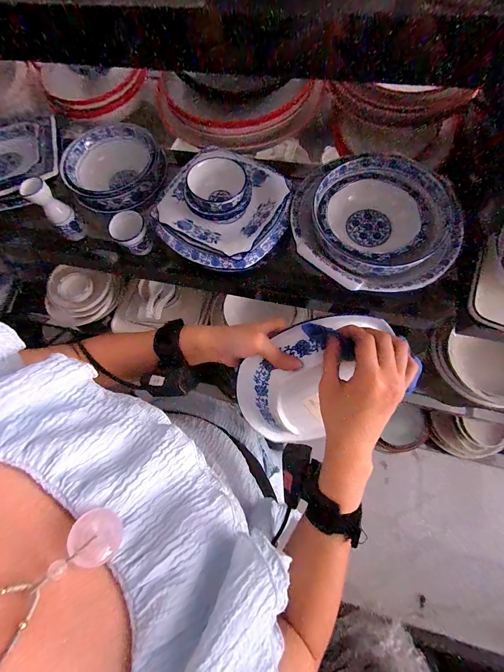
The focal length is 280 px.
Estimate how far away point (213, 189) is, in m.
0.444
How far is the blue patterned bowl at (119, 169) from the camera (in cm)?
57.9
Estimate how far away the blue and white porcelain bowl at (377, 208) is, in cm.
50.5
